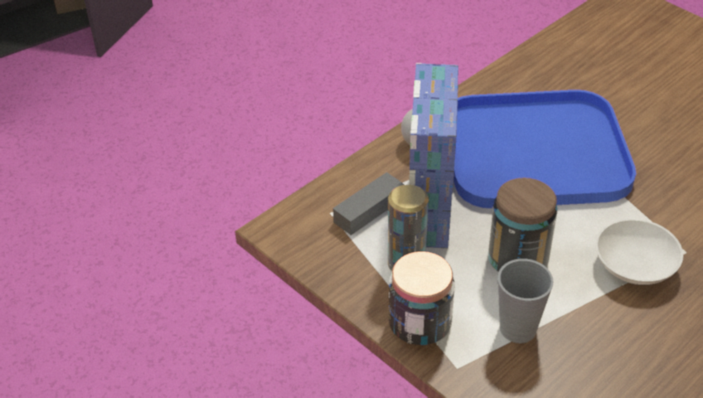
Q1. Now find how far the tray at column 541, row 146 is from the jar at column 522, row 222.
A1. ~0.31 m.

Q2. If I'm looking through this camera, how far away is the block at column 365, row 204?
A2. ~1.53 m.

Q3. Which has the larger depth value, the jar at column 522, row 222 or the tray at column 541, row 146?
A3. The tray.

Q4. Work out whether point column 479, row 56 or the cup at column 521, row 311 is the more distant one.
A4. Point column 479, row 56.

